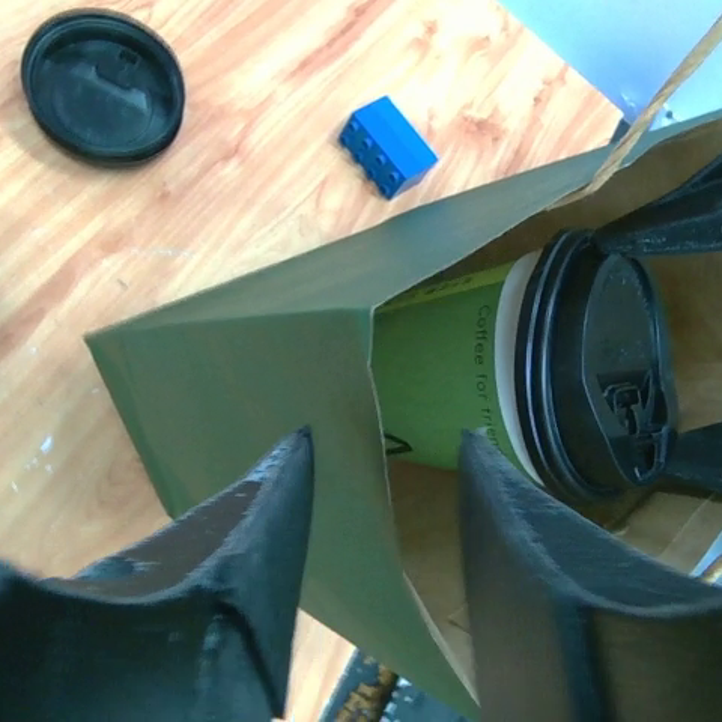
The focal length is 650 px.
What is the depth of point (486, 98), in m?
0.593
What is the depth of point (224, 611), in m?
0.076
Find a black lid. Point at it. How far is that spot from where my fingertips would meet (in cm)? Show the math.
Where the fingertips would meet: at (384, 443), depth ≈ 14.9 cm
Black lid: at (101, 78), depth ≈ 40.3 cm
Forward = object depth − fingertip depth = 40.3 − 14.9 = 25.4 cm
Right of the fingertips ≈ -17.9 cm
Down from the fingertips ≈ -19.8 cm
Straight-line distance = √(forward² + right² + down²) = √(25.4² + (-17.9)² + (-19.8)²) = 36.8 cm
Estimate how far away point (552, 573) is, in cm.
7.6
